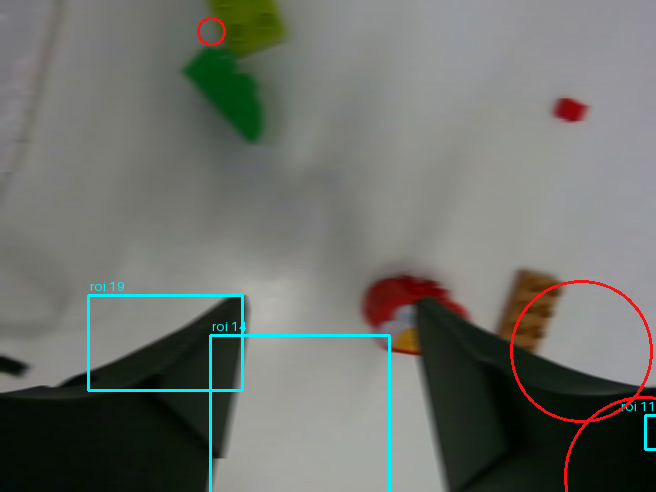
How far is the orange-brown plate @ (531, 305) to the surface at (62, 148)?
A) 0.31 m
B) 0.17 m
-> A
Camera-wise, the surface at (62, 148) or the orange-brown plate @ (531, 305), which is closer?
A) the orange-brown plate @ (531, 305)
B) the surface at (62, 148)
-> B
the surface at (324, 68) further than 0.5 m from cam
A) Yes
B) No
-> B
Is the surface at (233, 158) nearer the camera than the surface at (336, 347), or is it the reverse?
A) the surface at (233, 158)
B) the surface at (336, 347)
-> A
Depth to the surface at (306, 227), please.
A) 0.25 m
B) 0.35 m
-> A
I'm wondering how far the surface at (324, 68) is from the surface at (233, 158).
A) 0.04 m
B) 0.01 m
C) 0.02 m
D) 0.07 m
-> D
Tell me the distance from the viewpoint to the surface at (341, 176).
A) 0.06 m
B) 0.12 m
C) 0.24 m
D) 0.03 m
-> C
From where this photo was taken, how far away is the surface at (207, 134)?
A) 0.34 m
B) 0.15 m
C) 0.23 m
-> C
